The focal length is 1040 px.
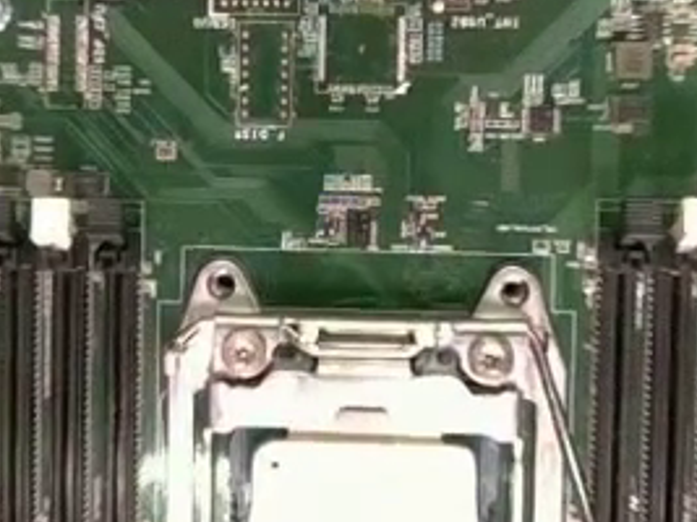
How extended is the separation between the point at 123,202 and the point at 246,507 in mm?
64

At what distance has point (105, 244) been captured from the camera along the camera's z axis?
0.185m

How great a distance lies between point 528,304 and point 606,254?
17 mm

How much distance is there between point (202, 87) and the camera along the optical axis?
0.197 m

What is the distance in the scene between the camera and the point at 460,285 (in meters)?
0.201

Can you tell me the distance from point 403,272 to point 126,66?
6.7 centimetres

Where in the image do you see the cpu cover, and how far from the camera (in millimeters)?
[364,351], 195 millimeters

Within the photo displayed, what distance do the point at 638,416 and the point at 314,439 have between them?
0.201 ft

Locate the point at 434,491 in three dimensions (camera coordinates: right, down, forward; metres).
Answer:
(0.016, 0.043, 0.196)

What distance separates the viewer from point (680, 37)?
0.198 metres

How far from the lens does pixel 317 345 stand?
0.195 metres

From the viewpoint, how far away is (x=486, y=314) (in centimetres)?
19.9

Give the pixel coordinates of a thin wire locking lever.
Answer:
(578, 489)

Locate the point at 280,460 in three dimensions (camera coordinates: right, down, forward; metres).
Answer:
(-0.013, 0.037, 0.194)

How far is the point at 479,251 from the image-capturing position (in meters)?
0.200

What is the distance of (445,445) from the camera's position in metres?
0.196
